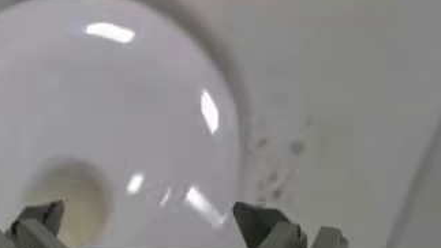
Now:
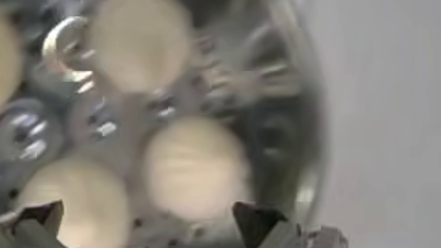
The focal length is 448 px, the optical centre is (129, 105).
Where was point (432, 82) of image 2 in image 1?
out of view
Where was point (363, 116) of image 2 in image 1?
out of view
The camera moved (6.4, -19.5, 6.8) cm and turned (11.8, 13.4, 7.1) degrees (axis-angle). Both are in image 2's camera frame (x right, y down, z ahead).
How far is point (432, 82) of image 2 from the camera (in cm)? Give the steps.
In image 1: out of view, so can't triangulate
Estimated depth ≈ 61.1 cm
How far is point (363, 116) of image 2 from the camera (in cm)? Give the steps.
In image 1: out of view, so can't triangulate
Estimated depth ≈ 55.0 cm
